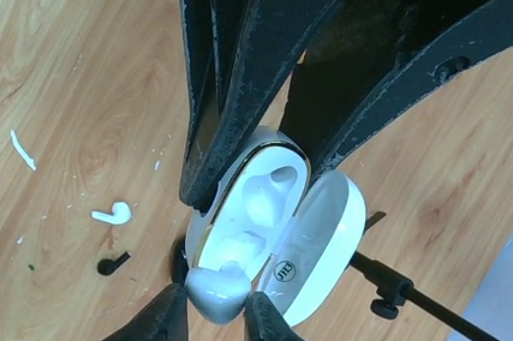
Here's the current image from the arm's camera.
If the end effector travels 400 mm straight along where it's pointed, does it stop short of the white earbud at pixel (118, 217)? no
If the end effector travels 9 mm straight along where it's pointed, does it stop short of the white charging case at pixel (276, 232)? yes
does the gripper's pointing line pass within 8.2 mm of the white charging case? no
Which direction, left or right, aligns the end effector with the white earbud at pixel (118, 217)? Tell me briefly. Going by the photo, left.
